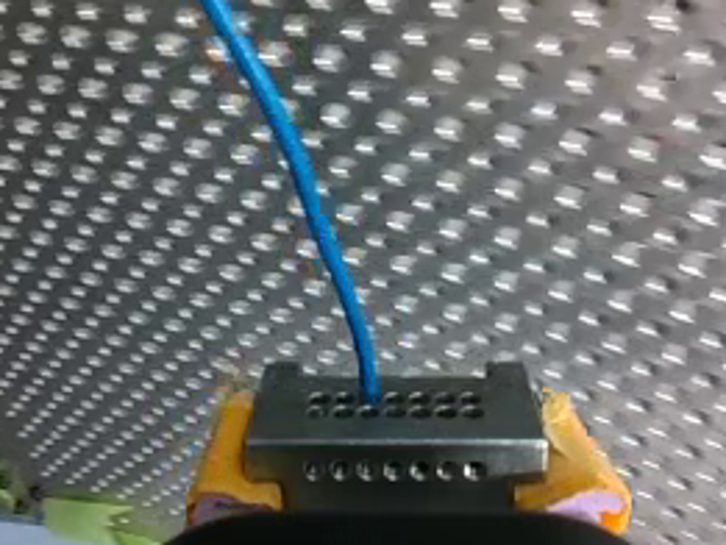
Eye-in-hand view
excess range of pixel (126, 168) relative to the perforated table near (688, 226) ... 8 cm
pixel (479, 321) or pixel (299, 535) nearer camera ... pixel (299, 535)
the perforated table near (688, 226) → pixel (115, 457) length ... 37 cm
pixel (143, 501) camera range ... 53 cm
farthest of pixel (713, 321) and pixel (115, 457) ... pixel (115, 457)
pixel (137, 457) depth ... 49 cm
